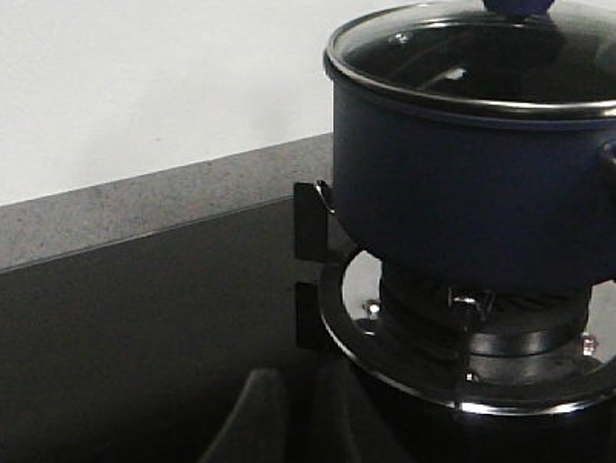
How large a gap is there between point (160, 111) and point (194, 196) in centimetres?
7.9

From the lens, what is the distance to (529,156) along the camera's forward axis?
0.936 ft

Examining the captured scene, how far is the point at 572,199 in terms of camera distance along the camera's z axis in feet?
0.967

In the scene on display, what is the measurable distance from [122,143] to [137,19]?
95 millimetres

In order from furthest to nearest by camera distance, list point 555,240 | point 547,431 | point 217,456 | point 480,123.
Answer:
point 547,431
point 555,240
point 480,123
point 217,456

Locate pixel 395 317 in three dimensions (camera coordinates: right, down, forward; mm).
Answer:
(45, 44, 388)

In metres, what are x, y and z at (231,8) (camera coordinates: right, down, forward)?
(-0.058, -0.169, 0.566)

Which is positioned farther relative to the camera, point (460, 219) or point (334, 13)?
point (334, 13)

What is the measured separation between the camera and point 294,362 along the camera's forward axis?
0.384 m

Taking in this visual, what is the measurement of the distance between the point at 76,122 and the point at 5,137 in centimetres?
5.0

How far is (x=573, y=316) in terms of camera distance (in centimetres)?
38.3

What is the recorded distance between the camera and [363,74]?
12.38 inches

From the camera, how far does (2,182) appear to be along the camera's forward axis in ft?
1.787

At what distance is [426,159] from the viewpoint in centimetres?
30.2

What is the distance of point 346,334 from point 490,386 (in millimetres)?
75

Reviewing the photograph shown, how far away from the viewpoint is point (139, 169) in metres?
0.590

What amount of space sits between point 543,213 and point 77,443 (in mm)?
224

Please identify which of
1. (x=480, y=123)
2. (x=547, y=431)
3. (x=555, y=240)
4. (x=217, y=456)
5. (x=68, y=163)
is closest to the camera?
(x=217, y=456)

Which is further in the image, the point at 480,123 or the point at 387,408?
the point at 387,408

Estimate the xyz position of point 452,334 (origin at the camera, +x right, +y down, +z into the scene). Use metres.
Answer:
(0.070, 0.050, 0.369)

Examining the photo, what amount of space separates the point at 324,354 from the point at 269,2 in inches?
12.13

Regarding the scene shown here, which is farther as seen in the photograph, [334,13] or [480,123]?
[334,13]

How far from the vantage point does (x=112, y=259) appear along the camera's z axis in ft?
1.533
